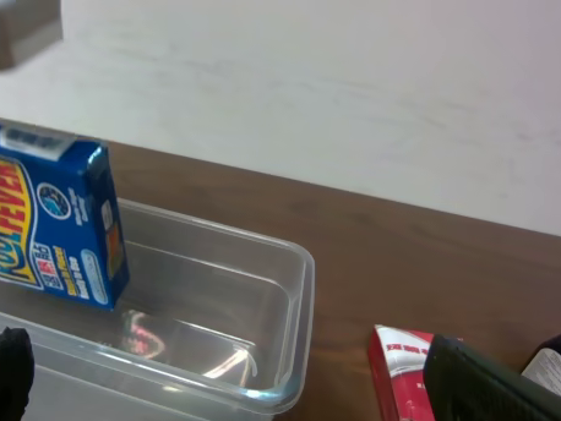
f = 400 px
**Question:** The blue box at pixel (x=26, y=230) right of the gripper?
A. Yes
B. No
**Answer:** B.

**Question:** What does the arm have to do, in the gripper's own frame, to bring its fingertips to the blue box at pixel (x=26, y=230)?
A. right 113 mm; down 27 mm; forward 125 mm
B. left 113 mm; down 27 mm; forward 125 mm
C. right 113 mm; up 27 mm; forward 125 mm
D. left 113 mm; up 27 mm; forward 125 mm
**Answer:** B.

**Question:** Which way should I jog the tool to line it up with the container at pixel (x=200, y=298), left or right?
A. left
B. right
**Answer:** A.

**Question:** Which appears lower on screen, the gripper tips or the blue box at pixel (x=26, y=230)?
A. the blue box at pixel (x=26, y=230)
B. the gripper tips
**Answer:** B.

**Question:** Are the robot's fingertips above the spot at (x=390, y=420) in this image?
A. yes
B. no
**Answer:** A.

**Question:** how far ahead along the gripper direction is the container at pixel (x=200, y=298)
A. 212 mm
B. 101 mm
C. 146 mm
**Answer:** A.

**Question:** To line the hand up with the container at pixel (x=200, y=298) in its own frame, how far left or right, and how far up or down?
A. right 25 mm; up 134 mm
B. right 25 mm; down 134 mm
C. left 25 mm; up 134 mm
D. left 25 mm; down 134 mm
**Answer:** D.

